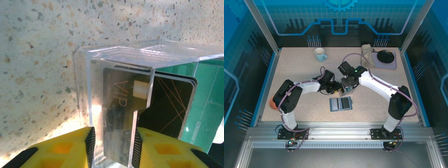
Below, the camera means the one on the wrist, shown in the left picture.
Distance from the end of the fingers to the dark card @ (168, 105), please. Use mm.
41
